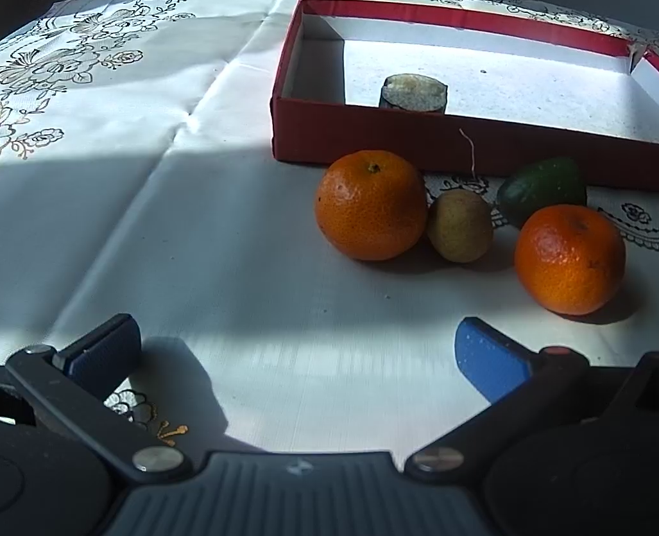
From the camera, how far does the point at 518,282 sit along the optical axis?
185mm

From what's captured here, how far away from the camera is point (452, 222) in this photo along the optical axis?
6.90 inches

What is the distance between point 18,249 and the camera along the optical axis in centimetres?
17.8

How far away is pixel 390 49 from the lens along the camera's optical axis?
342 mm

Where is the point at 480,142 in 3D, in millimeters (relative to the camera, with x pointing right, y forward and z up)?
(73, 215, 58)

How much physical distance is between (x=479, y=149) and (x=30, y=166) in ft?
0.774

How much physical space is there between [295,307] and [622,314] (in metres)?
0.135

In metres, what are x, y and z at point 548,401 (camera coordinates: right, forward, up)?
(0.040, 0.079, -0.025)

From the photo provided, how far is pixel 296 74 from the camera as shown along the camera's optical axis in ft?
0.984

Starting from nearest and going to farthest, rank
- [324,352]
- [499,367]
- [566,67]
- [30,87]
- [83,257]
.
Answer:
[499,367]
[324,352]
[83,257]
[30,87]
[566,67]

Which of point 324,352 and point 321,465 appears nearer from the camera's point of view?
point 321,465

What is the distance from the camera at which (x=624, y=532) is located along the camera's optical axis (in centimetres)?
4.4

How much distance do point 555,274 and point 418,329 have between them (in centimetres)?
5.3

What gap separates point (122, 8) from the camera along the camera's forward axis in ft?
1.420

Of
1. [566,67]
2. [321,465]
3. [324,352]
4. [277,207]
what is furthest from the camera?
[566,67]

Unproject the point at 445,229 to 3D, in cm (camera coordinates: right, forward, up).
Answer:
(4.4, 17.6, 1.4)

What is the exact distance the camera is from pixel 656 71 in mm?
328

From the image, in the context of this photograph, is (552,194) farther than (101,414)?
Yes

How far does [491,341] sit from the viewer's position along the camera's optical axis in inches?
4.87

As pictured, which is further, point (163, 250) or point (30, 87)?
point (30, 87)

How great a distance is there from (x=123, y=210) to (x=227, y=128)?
8.3cm

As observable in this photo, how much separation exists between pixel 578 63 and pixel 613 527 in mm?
419

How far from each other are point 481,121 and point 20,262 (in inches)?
8.45
